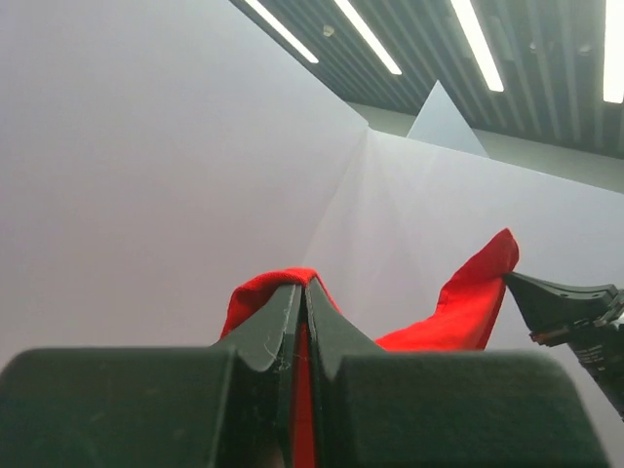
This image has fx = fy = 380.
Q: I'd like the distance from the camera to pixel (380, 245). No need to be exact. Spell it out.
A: One hundred two centimetres
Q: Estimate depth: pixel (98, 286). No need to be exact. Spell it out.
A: Seventy-six centimetres
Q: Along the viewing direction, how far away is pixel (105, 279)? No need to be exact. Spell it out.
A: Seventy-seven centimetres
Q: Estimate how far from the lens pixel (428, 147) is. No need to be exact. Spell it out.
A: One hundred centimetres
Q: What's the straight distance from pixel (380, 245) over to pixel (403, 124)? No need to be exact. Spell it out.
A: Three hundred forty-one centimetres
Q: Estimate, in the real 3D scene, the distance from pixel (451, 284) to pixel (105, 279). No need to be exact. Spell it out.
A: Sixty-five centimetres
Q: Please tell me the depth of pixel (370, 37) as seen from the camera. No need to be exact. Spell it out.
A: Three hundred twenty-two centimetres
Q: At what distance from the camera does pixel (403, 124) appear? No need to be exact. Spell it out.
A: Four hundred eight centimetres
